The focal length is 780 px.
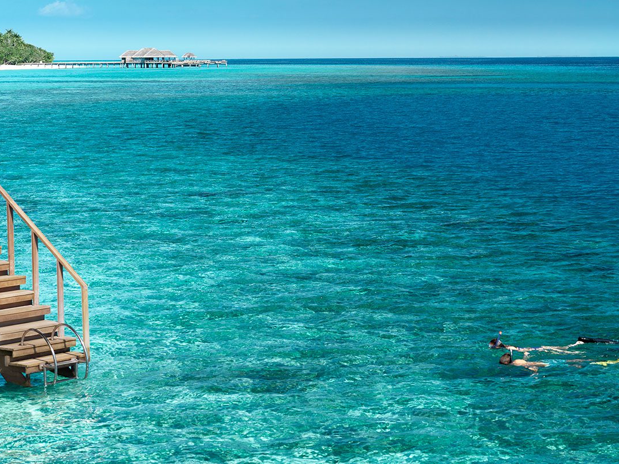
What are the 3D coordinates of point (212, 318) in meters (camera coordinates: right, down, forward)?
(-2.36, 2.11, 18.87)

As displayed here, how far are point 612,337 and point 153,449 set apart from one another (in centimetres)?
1069

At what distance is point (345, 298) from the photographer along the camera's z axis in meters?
20.4

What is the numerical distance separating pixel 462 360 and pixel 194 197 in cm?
2127

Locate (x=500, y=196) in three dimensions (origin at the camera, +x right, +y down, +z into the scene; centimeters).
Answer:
(874, -162, 3553)

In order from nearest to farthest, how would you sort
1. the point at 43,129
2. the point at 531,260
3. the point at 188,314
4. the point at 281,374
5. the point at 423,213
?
the point at 281,374, the point at 188,314, the point at 531,260, the point at 423,213, the point at 43,129

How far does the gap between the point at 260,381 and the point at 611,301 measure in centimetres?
1019

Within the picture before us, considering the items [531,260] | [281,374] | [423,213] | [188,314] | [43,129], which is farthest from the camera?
[43,129]

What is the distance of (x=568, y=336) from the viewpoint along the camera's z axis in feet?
57.9

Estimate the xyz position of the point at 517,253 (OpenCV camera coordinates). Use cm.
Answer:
(673, 70, 2510)

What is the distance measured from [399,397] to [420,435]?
1.48 meters

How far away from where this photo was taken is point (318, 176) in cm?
4203

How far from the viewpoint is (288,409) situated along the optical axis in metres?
13.9

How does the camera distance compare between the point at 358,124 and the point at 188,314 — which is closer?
the point at 188,314

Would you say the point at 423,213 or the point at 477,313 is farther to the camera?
the point at 423,213

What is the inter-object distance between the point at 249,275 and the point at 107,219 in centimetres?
1002

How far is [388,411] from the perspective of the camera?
13.9m

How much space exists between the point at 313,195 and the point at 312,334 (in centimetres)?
1888

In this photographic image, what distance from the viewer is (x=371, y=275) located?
22.6 m

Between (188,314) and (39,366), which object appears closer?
(39,366)

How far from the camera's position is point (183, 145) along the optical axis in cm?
5666

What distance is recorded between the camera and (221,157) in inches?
1944

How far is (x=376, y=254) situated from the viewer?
82.3ft
